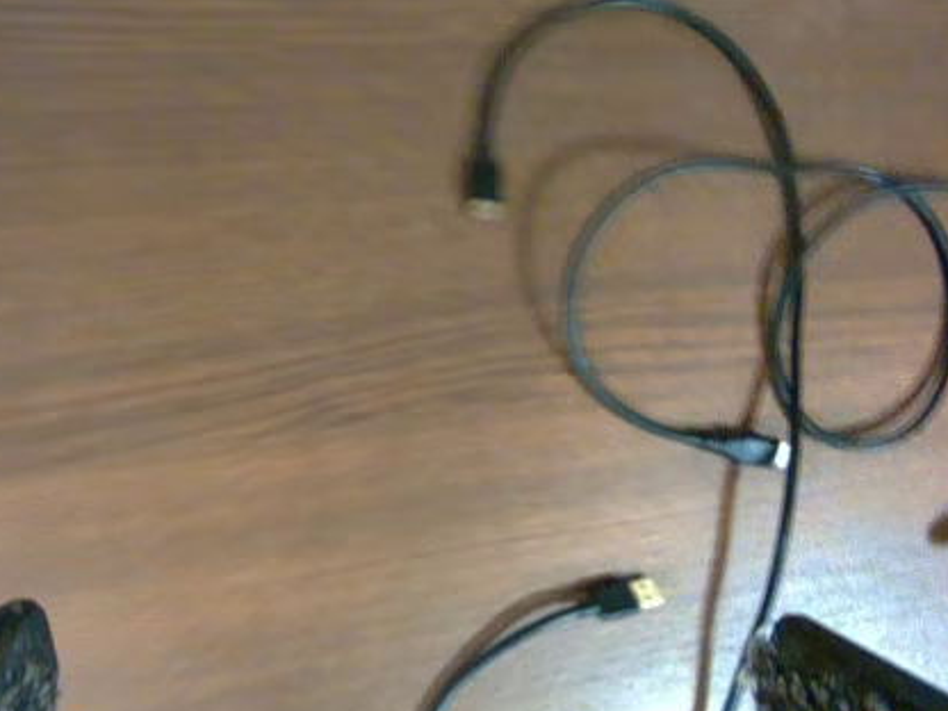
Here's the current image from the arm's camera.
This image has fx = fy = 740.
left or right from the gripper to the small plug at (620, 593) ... Right.
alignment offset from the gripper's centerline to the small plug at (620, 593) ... 9.1 cm to the right, 16.3 cm down.
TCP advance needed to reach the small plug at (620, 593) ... 19.2 cm.
